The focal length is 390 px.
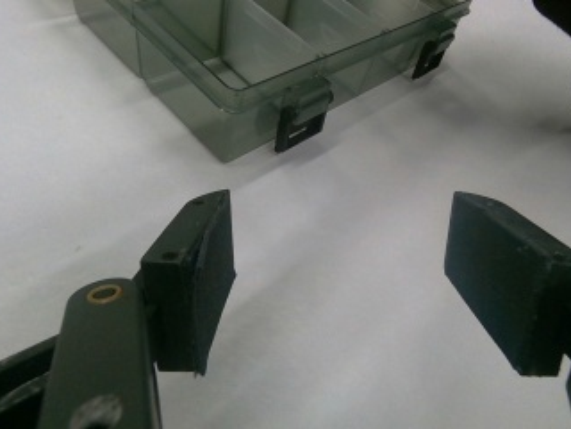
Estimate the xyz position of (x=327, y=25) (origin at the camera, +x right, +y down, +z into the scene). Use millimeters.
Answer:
(23, -103, 211)

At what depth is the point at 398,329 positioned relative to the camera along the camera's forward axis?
0.474ft

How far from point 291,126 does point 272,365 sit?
9.6 centimetres

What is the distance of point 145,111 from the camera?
18.1cm

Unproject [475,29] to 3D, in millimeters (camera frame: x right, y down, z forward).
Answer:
(155, -151, 308)

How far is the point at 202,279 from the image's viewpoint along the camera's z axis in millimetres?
68

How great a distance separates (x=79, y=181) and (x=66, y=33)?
0.098 meters

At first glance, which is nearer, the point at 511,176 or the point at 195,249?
the point at 195,249

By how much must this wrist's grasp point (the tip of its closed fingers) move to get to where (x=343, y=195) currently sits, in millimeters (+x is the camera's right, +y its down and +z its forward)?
(12, -11, 66)

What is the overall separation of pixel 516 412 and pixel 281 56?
173mm

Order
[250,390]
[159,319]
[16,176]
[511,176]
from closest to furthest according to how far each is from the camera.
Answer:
[159,319] < [250,390] < [16,176] < [511,176]

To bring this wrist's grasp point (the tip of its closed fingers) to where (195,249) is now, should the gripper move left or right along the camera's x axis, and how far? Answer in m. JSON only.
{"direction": "left", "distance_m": 0.030}

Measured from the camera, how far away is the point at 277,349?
131 millimetres

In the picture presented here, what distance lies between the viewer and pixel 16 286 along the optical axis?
126mm

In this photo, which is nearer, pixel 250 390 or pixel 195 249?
pixel 195 249

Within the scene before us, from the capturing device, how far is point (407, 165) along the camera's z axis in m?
0.198

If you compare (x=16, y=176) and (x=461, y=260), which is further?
(x=16, y=176)

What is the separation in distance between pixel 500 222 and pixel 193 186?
123 mm

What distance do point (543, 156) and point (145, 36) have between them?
22.9 cm

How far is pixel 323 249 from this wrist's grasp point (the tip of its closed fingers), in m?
0.048

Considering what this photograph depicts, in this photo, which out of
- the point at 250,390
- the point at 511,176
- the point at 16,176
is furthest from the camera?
the point at 511,176

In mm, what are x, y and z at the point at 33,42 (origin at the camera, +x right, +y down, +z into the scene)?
(-123, -84, 192)

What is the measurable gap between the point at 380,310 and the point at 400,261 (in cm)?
2.5

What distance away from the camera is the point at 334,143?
195 millimetres

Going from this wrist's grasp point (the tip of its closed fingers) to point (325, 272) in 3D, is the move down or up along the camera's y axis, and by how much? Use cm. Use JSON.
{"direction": "down", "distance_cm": 2.1}

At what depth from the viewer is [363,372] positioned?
0.133 m

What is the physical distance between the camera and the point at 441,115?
0.754 feet
